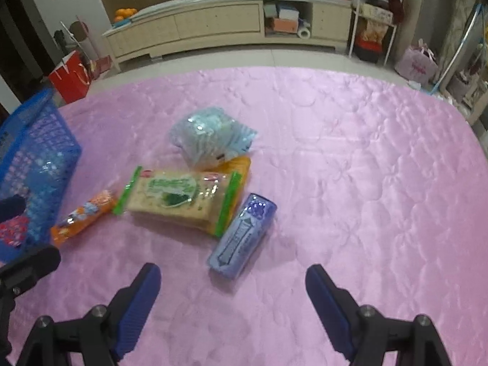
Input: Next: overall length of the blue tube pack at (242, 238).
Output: 8cm.
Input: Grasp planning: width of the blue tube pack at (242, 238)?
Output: Probably around 3cm.
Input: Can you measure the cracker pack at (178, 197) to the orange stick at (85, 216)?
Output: I get 12cm.
